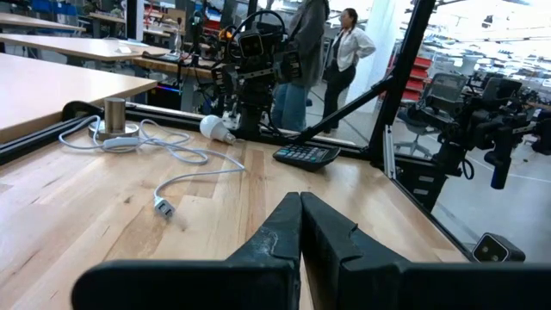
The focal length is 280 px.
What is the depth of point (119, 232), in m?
0.338
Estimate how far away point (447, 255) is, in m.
0.438
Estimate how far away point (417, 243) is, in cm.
45.2
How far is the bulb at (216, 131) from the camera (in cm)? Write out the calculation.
True span: about 8.8 cm
Edge pixels: (203, 118), (228, 143)
Apparent span = sqrt((228 - 203)^2 + (143 - 118)^2) = 35 px
Distance from the camera = focal length * true span / apparent span = 280 * 8.8 / 35 = 70.4 cm
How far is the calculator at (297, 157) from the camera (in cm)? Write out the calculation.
True span: about 13.9 cm
Edge pixels: (273, 156), (332, 160)
Apparent span = sqrt((332 - 273)^2 + (160 - 156)^2) = 59 px
Distance from the camera = focal length * true span / apparent span = 280 * 13.9 / 59 = 66.0 cm
